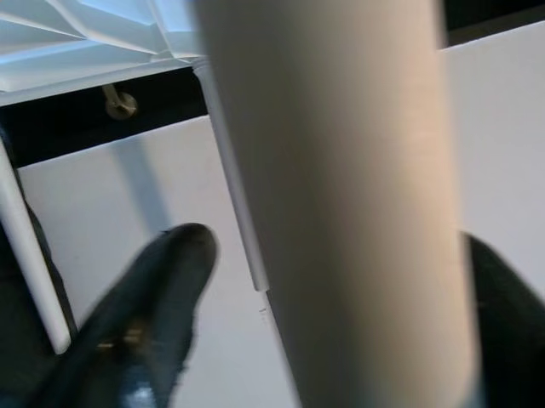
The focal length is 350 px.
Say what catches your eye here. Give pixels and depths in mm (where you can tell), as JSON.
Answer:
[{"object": "thick white leg", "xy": [341, 212], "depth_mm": 49}, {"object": "bolt", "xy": [118, 102]}]

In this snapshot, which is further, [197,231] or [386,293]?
[197,231]

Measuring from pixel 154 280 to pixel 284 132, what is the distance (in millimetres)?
42

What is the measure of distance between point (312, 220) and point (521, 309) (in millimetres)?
46

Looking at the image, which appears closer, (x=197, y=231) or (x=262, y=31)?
(x=262, y=31)

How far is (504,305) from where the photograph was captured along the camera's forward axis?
6.5 cm

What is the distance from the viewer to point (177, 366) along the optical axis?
0.07 meters

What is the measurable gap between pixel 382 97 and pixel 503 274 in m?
0.05

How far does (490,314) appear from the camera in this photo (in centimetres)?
6.7

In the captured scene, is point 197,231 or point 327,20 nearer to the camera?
point 327,20

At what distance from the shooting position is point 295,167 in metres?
0.05

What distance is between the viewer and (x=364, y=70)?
4.6 centimetres

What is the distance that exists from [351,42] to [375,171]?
0.058 feet

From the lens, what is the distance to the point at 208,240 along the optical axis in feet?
0.31

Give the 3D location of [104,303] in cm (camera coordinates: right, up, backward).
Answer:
(-3.2, -2.0, -6.5)

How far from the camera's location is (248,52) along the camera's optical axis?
0.05 m

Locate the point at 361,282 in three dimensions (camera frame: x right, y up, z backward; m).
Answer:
(0.013, -0.012, -0.050)

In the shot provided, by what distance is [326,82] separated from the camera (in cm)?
4.6
